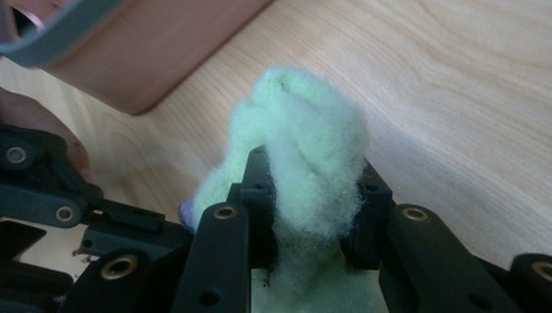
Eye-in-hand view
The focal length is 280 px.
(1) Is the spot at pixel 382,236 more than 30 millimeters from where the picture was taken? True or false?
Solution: true
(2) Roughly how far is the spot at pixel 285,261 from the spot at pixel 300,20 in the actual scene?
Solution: about 189 millimeters
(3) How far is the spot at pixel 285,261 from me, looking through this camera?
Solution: about 77 millimeters
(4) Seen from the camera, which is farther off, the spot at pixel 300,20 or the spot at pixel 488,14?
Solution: the spot at pixel 300,20
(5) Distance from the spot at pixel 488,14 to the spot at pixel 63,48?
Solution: about 247 millimeters
